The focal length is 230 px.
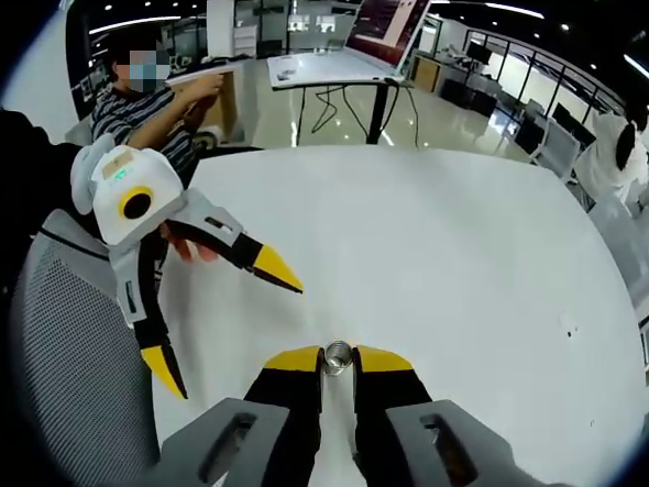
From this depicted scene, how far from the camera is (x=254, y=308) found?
0.236 metres

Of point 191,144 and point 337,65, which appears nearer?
point 337,65

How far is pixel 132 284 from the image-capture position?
13.5 centimetres

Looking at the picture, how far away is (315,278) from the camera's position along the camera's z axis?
26.3 centimetres

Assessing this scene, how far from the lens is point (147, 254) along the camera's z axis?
151 millimetres

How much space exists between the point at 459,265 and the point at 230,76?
195.5 cm

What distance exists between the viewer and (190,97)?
423mm

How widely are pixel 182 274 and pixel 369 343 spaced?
0.778 feet

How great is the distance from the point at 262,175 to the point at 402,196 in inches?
9.33

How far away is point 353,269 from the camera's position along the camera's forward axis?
0.894 feet

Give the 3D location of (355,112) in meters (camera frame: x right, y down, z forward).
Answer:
(0.359, -1.536, 2.412)

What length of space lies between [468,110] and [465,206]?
479.5 centimetres

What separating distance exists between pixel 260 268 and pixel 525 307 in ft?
1.180

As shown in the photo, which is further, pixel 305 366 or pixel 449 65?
pixel 449 65

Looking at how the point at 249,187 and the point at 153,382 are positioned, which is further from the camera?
the point at 249,187

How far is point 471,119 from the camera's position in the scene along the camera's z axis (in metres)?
3.096

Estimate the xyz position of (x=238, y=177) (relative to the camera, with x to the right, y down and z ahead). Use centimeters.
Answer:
(-15.0, -11.5, 37.5)

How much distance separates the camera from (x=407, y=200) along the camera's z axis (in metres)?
0.355

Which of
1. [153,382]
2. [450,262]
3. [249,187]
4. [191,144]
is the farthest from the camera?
[191,144]

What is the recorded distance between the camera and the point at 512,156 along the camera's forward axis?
7.869 feet

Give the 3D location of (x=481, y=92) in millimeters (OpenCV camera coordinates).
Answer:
(3019, -2961, 3043)

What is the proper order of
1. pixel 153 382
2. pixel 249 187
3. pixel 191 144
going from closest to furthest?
pixel 153 382
pixel 249 187
pixel 191 144

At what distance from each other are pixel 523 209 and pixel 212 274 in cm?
60.2
